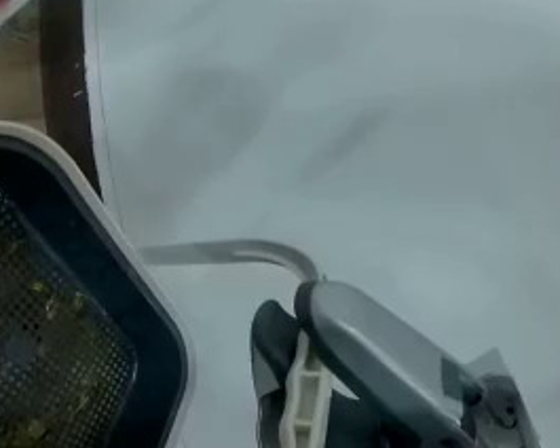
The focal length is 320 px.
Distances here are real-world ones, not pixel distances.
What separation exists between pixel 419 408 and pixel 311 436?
0.159 feet

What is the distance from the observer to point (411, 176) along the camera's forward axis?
269mm

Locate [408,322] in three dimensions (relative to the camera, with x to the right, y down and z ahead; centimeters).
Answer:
(12.6, 9.1, 28.5)

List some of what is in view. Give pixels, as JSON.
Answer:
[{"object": "container", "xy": [91, 206]}]

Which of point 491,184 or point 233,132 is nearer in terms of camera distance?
point 491,184

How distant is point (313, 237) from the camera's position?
299 mm

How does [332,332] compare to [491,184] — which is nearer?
[332,332]

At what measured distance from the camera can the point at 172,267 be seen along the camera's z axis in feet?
1.13

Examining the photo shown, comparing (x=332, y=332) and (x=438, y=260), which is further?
(x=438, y=260)

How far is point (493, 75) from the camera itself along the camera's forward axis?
239mm

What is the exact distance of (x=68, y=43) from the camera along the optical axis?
0.33m

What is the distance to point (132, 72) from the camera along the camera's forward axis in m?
0.32

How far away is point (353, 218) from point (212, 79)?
0.19 metres

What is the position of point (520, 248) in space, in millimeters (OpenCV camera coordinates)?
(214, 11, 248)

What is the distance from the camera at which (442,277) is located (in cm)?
27.1

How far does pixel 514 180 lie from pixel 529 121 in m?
0.05

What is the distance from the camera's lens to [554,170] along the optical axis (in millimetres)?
233

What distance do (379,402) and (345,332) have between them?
3.6 cm
